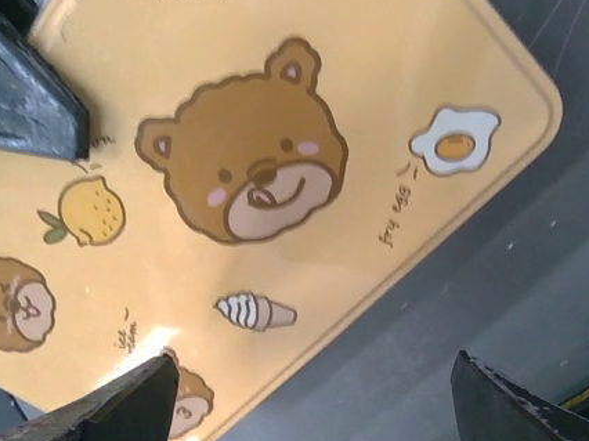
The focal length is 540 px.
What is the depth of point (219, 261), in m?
0.16
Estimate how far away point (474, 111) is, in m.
0.14
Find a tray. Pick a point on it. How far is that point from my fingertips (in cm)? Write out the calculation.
Where the fingertips would meet: pixel (314, 368), depth ≈ 14.9 cm
Tray: pixel (304, 120), depth ≈ 13.7 cm
Ahead = object depth - fingertip depth = 13.7 - 14.9 = -1.2 cm
Right of the fingertips ≈ -0.2 cm
Down from the fingertips ≈ -6.4 cm
Distance = √(ahead² + right² + down²) = √((-1.2)² + (-0.2)² + (-6.4)²) = 6.5 cm
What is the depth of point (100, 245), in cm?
15.5
